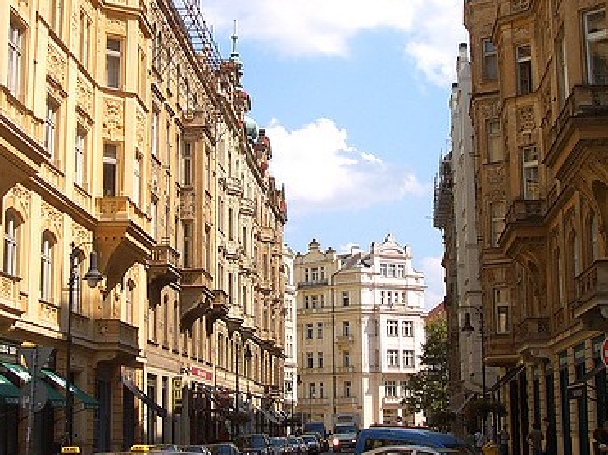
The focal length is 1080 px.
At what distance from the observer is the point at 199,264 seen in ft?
180

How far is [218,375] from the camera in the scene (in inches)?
2510

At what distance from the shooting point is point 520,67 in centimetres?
4154

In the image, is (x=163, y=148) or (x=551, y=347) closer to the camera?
(x=551, y=347)

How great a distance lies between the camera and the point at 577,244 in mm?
31994

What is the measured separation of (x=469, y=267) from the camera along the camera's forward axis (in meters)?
64.1

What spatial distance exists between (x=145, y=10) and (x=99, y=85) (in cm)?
477

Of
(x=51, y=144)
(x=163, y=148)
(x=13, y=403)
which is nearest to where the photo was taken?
(x=13, y=403)

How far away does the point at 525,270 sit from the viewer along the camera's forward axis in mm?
44250

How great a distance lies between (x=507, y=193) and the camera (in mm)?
45211

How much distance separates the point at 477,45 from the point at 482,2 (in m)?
2.43

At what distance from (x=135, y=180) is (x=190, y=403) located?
17.2 m

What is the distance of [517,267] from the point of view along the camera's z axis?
154 feet

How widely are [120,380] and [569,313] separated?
17287 millimetres

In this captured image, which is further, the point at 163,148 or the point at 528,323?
the point at 163,148

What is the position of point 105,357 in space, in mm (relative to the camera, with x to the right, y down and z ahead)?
(-6963, 4569, 38249)

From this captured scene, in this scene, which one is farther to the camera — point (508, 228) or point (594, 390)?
point (508, 228)

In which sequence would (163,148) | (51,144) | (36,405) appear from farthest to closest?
1. (163,148)
2. (51,144)
3. (36,405)

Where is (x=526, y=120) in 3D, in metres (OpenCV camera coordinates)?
(8.57, -4.13, 41.27)

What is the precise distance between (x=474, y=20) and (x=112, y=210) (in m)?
24.0

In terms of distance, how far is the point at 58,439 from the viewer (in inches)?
1327

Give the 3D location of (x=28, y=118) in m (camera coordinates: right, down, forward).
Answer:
(-7.29, -2.89, 28.66)

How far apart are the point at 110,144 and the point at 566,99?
17.6 meters
